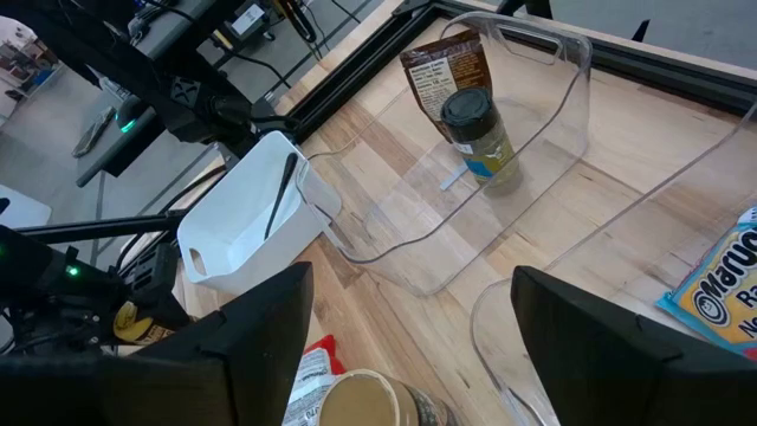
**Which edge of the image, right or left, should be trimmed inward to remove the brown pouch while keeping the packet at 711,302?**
left

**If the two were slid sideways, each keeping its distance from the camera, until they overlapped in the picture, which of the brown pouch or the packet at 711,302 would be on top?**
the packet

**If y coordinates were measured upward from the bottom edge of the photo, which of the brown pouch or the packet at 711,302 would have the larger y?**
the brown pouch

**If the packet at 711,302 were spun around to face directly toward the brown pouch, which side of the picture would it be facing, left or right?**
left

